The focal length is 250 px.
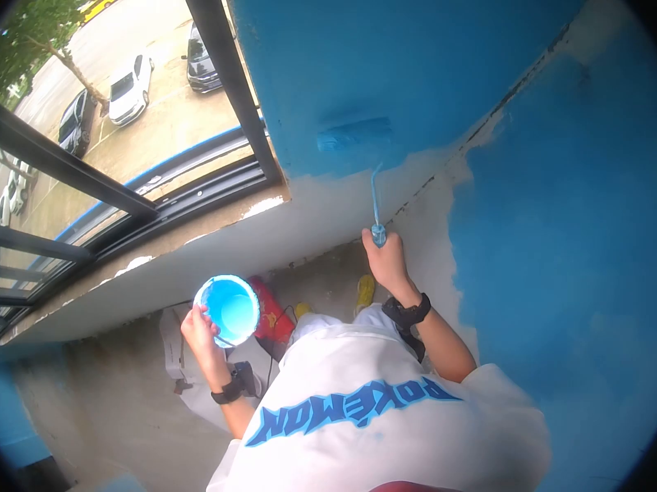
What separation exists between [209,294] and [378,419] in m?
0.540

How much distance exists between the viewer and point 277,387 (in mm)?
346

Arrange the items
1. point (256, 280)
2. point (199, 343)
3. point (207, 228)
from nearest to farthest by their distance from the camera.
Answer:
point (199, 343) < point (207, 228) < point (256, 280)

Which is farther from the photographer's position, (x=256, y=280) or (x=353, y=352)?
(x=256, y=280)

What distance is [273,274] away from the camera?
65.44 inches

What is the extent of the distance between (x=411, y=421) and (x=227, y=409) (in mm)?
345

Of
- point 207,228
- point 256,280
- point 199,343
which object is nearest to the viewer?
point 199,343

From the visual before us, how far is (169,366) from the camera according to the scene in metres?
1.490

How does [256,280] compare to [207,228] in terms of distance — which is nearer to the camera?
[207,228]

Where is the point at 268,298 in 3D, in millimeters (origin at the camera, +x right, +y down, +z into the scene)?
(-394, 345, 1599)

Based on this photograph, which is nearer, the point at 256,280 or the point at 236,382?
the point at 236,382

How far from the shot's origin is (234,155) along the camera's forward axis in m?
0.604

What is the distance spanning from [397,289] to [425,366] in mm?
250

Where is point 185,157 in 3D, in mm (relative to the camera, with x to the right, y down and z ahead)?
(-404, -250, 597)

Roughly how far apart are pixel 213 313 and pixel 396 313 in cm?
49.2

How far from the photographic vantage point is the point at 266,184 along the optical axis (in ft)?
1.843

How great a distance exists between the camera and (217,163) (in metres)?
0.593

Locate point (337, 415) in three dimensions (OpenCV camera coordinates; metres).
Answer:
(0.012, 0.203, 0.253)

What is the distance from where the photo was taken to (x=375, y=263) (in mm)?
445

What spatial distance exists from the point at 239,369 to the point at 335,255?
4.145ft

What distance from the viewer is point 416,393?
0.875 ft

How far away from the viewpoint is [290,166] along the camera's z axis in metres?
0.408

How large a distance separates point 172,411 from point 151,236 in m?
1.761
